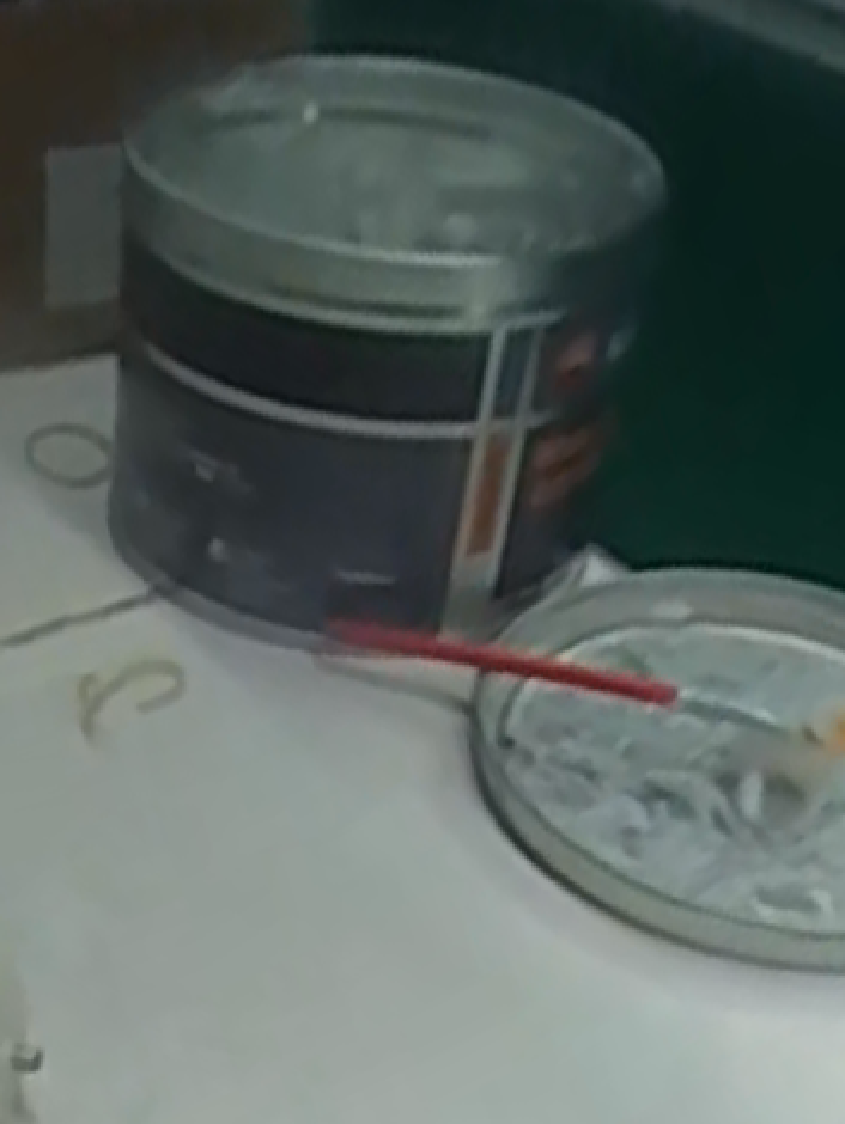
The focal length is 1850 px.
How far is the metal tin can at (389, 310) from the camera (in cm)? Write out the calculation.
Opposite edges: (385, 57), (389, 622)
Physical size: about 14.9 cm
Size in the image = sqrt((389 - 385)^2 + (622 - 57)^2) = 565 px
Distance = focal length * physical size / size in the image = 1850 * 14.9 / 565 = 48.8 cm
